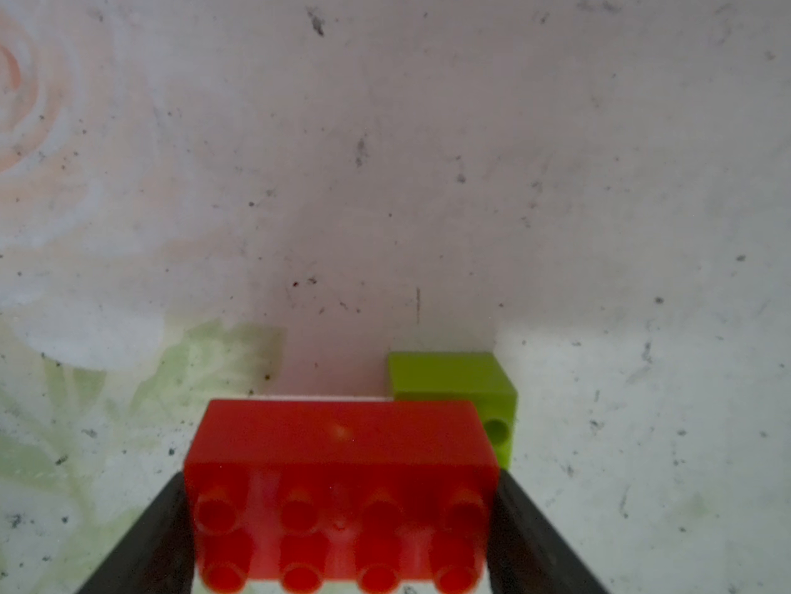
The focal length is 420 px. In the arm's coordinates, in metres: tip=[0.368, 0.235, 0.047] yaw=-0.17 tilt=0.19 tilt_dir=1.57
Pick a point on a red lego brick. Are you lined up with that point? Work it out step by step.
Red lego brick: at (341, 461)
Going straight down, the gripper lands at: (344, 488)
Offset right in the picture ≈ 0.000 m
Offset up in the picture ≈ 0.014 m
Picture right, in the arm's axes = (cos(yaw), sin(yaw)) = (cos(-0.17), sin(-0.17)) = (0.986, -0.169)
Picture up, in the arm's axes = (-sin(yaw), cos(yaw)) = (0.169, 0.986)
Move = offset right × picture right + offset up × picture up = 0.000 × (0.986, -0.169) + 0.014 × (0.169, 0.986) = (0.002, 0.014) m
Goal = tip + move = (0.368, 0.235) + (0.002, 0.014) = (0.370, 0.249) m
Distance to move = √(0.002² + 0.014²) = 0.014 m
Lined up (within 0.02 m)? 0.014 < 0.02, so yes
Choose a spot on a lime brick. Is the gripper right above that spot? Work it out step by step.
Lime brick: at (450, 383)
Going straight down, the gripper lands at: (344, 488)
Offset right in the picture ≈ 0.027 m
Offset up in the picture ≈ 0.012 m
Picture right, in the arm's axes = (cos(yaw), sin(yaw)) = (cos(-0.17), sin(-0.17)) = (0.986, -0.169)
Picture up, in the arm's axes = (-sin(yaw), cos(yaw)) = (0.169, 0.986)
Move = offset right × picture right + offset up × picture up = 0.027 × (0.986, -0.169) + 0.012 × (0.169, 0.986) = (0.029, 0.007) m
Goal = tip + move = (0.368, 0.235) + (0.029, 0.007) = (0.397, 0.242) m
Distance to move = √(0.029² + 0.007²) = 0.030 m
Lined up (within 0.02 m)? 0.030 ≥ 0.02, so no
